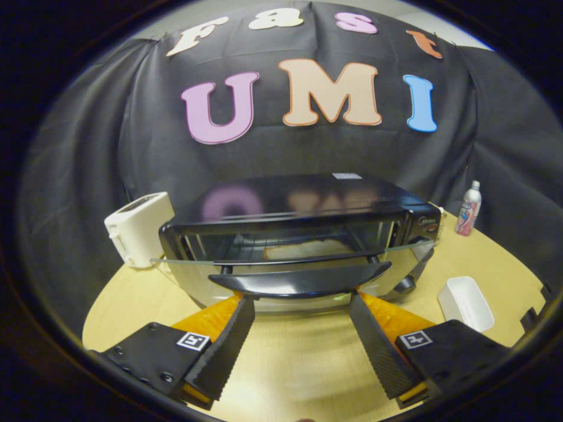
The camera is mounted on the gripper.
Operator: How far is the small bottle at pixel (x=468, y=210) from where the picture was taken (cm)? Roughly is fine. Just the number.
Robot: 36
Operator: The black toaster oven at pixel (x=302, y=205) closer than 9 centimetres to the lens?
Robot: No.
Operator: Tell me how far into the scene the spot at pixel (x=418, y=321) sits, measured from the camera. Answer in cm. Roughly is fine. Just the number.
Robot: 7
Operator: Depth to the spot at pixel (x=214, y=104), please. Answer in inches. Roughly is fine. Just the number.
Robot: 22
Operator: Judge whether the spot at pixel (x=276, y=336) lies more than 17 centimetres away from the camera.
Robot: Yes.
